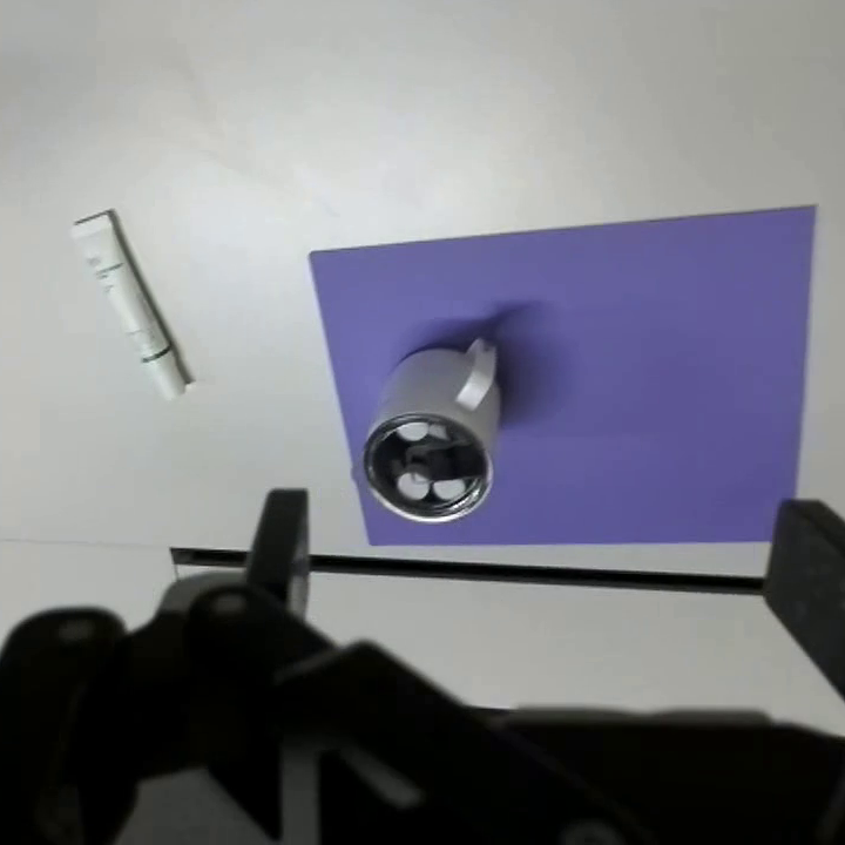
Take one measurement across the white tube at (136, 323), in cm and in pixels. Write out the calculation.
True span ≈ 14.2 cm
Endpoints: (89, 217), (169, 397)
Apparent span = √((169 - 89)² + (397 - 217)²) = 197 px
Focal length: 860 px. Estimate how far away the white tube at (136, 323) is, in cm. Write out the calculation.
Depth = focal length × true span / apparent span = 860 × 14.2 / 197 = 62.0 cm
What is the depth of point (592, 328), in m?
0.591
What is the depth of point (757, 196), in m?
0.528
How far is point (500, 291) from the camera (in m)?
0.589
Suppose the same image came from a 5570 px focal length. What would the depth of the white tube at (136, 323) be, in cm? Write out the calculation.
Depth = focal length × true span / apparent span = 5570 × 14.2 / 197 = 401.5 cm
